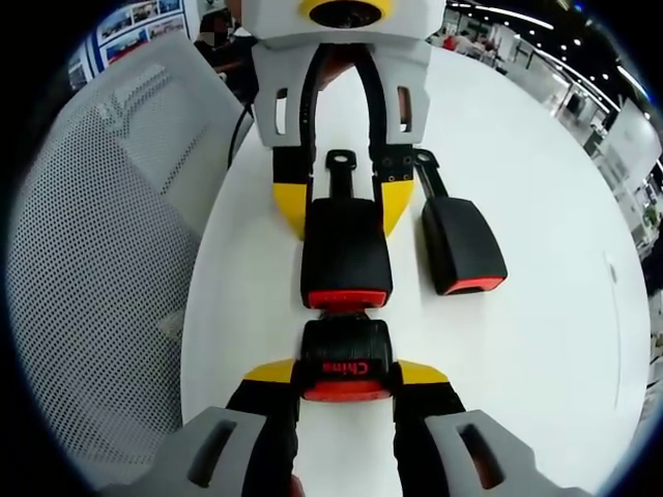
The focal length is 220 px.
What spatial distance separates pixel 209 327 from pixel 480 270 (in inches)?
7.59

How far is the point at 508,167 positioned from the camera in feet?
0.727

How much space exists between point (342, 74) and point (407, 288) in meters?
0.446

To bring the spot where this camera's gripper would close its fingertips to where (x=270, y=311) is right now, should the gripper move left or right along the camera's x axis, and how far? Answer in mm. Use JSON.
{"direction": "left", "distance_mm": 50}

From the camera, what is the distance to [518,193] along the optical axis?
0.200 m

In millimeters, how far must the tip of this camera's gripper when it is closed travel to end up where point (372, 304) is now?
37

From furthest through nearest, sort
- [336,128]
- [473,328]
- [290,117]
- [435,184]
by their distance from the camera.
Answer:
[336,128] > [435,184] > [473,328] > [290,117]

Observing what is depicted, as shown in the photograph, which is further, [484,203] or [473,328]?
[484,203]

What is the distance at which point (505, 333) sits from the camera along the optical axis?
0.132 metres

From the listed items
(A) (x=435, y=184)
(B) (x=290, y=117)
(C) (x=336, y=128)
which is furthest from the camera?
(C) (x=336, y=128)

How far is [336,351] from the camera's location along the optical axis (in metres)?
0.108

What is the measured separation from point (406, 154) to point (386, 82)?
0.158 feet

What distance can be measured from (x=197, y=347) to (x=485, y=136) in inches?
17.52

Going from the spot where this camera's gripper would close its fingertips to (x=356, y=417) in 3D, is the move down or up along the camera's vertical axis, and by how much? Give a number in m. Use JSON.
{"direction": "down", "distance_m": 0.042}

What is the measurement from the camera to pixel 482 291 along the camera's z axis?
0.143 m

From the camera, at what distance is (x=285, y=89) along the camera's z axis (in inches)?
3.78

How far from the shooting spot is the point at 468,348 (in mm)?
130

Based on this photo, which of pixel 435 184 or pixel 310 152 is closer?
pixel 310 152

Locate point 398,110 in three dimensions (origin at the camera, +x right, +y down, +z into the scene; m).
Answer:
(0.035, -0.085, 0.104)

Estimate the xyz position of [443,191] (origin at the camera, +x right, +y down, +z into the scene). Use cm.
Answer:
(9.7, -5.9, 17.8)

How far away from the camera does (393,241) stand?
0.545 feet

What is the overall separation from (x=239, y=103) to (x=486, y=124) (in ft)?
1.333

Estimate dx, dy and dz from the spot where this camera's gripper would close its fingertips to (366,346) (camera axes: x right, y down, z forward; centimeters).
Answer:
(1.1, -1.4, -1.6)

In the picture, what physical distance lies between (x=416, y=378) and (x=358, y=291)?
0.057 m

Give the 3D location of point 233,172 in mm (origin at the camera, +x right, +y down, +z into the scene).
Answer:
(-111, -89, 203)

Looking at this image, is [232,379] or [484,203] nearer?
[232,379]

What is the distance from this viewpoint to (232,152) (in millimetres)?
224
